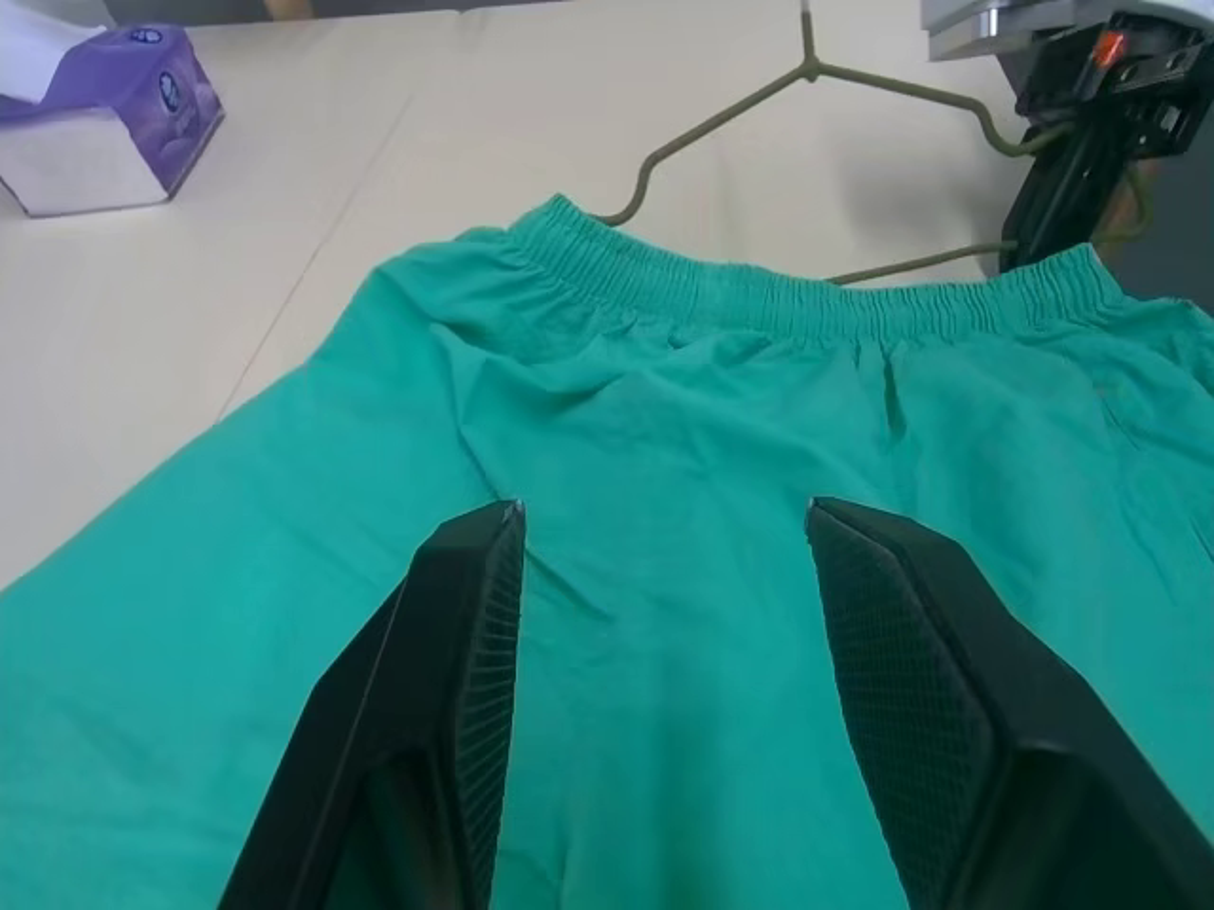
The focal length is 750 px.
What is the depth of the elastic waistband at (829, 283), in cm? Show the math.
Actual span ≈ 22.5 cm
Opposite edges: (526, 256), (1109, 309)
Span in the image = √((1109 - 526)² + (309 - 256)²) = 585 px
Distance = focal length × actual span / span in the image = 750 × 22.5 / 585 = 28.8 cm
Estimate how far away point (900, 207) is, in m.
0.353
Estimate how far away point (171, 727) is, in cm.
21.7
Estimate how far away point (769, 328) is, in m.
0.291
